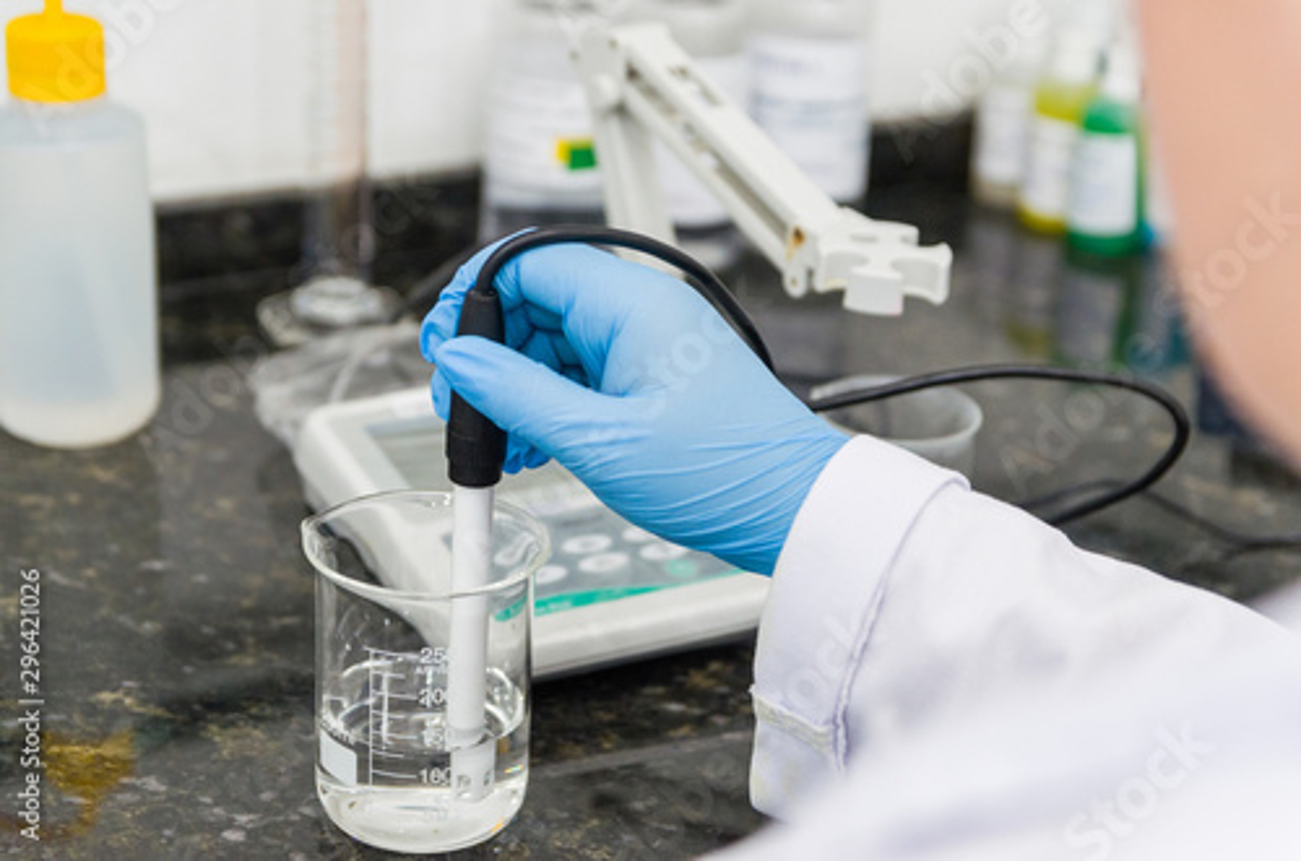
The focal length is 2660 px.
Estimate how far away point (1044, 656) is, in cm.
88.6
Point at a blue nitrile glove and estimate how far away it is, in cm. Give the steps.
Pixel: (636, 401)
Edges: (448, 287), (802, 500)
Size in pixels = √((802 - 448)² + (500 - 287)²) = 413 px
Actual size ≈ 14.4 cm
Depth = focal length · actual size / size in pixels = 2660 · 14.4 / 413 = 92.7 cm
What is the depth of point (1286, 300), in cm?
79.5
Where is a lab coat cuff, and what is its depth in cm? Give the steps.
Pixel: (828, 609)
Edges: (763, 810), (885, 443)
Size in pixels = √((885 - 763)² + (810 - 443)²) = 387 px
Actual size ≈ 13.1 cm
Depth = focal length · actual size / size in pixels = 2660 · 13.1 / 387 = 90.0 cm
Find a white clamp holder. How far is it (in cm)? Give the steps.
Pixel: (737, 175)
Edges: (576, 61), (940, 303)
Size in pixels = √((940 - 576)² + (303 - 61)²) = 437 px
Actual size ≈ 18.2 cm
Depth = focal length · actual size / size in pixels = 2660 · 18.2 / 437 = 110.8 cm
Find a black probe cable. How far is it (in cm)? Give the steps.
Pixel: (485, 321)
Edges: (422, 282), (1187, 422)
Size in pixels = √((1187 - 422)² + (422 - 282)²) = 778 px
Actual size ≈ 26.2 cm
Depth = focal length · actual size / size in pixels = 2660 · 26.2 / 778 = 89.6 cm
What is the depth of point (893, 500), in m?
0.895
